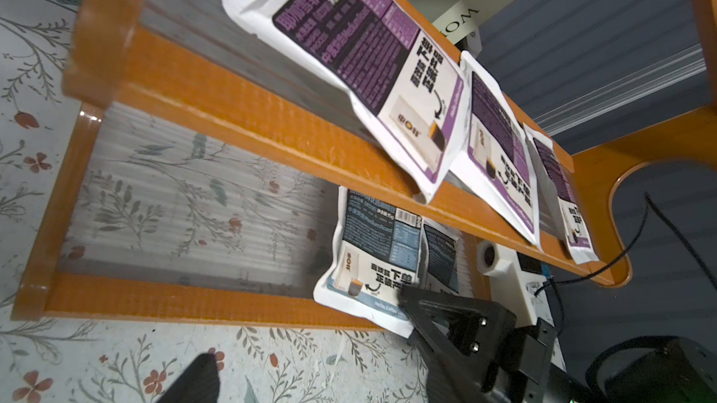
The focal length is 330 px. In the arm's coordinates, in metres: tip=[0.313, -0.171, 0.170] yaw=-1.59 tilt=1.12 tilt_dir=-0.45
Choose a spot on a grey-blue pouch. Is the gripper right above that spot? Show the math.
Grey-blue pouch: pixel (375, 255)
Where the gripper would land: (153, 370)
Offset right in the image ≈ 0.157 m
Offset up in the image ≈ 0.085 m
Image right, in the arm's axes = (cos(yaw), sin(yaw)) = (cos(-1.59), sin(-1.59)) = (-0.019, -1.000)
Image up, in the arm's axes = (-sin(yaw), cos(yaw)) = (1.000, -0.019)
Move = offset right × image right + offset up × image up = 0.157 × (-0.019, -1.000) + 0.085 × (1.000, -0.019) = (0.082, -0.159) m
New position = tip + move = (0.313, -0.171) + (0.082, -0.159) = (0.395, -0.330) m
Distance to move = √(0.082² + (-0.159)²) = 0.179 m
Lined up (within 0.02 m)? 0.179 ≥ 0.02, so no
